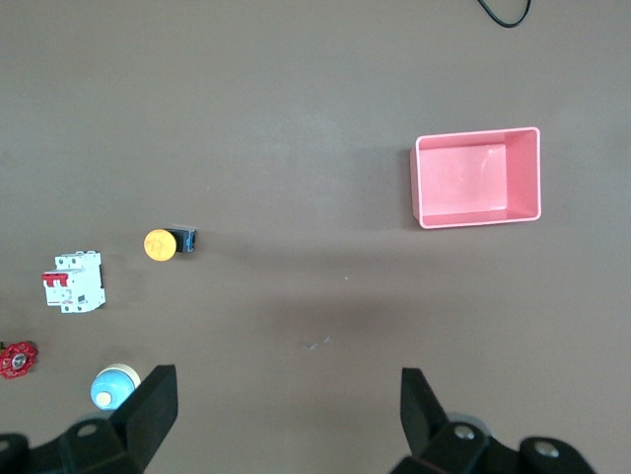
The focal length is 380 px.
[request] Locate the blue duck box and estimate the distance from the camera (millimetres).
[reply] Not in the image.
[request] Do you have the pink box in sight?
[reply] Yes.
